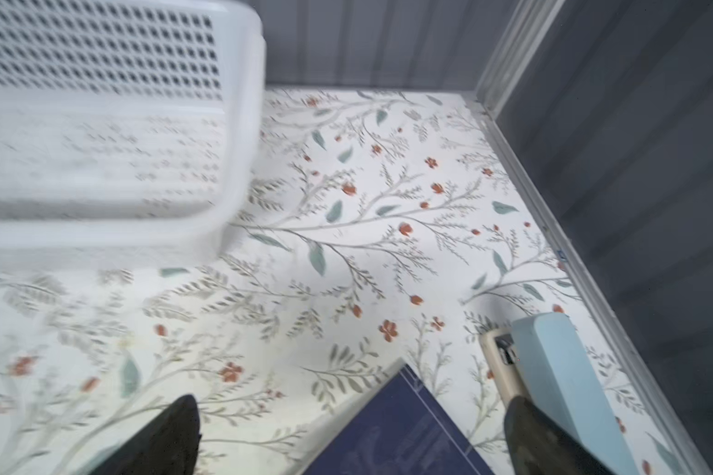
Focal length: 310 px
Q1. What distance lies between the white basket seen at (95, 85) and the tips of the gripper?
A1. Distance from the claw tips to the white basket seen at (95, 85) is estimated at 41.1 centimeters.

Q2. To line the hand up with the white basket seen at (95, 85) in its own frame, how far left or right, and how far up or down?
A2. Aligning the claw with the white basket seen at (95, 85) in the tool frame takes 27.8 centimeters left and 7.7 centimeters up.

